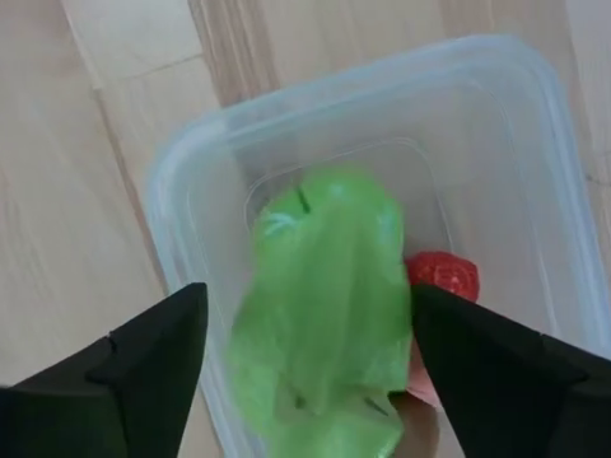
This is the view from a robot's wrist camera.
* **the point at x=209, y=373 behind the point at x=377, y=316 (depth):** 0.070 meters
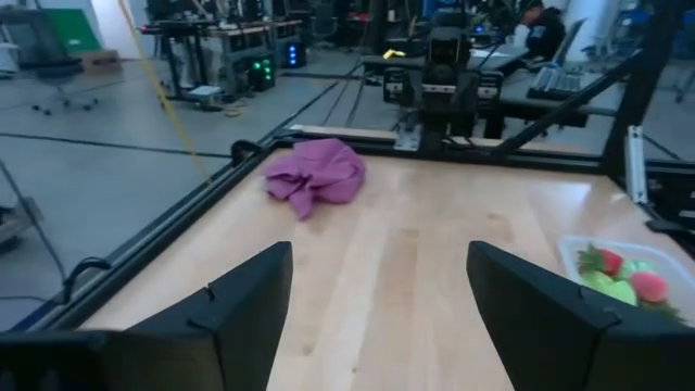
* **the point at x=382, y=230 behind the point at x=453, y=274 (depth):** 0.087 meters
